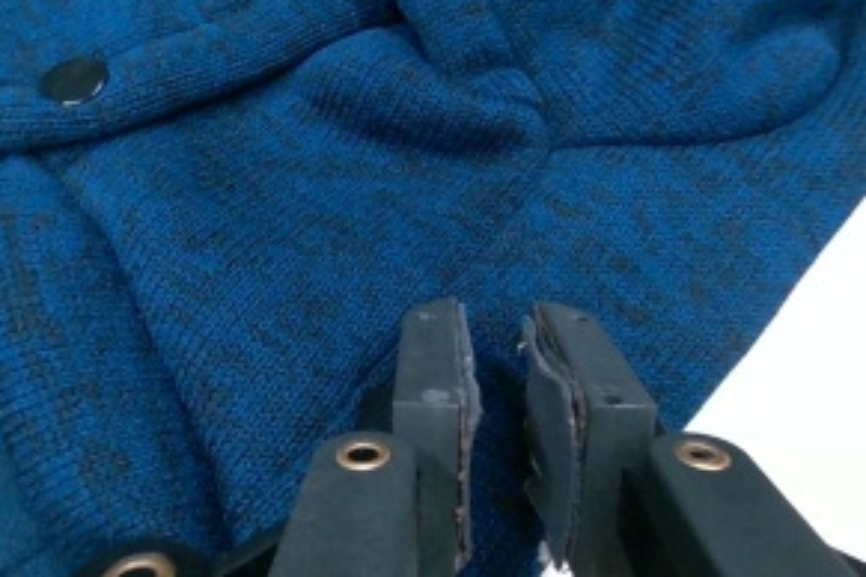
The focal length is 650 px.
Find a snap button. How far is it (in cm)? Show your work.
Location: (75, 78)
Endpoints: (46, 96), (104, 67)
Size in the image = √((104 - 46)² + (96 - 67)²) = 65 px
True size ≈ 1.2 cm
Depth = focal length · true size / size in the image = 650 · 1.2 / 65 = 12.0 cm
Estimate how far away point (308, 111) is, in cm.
11.4
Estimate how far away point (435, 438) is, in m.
0.070
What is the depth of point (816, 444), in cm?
12.3
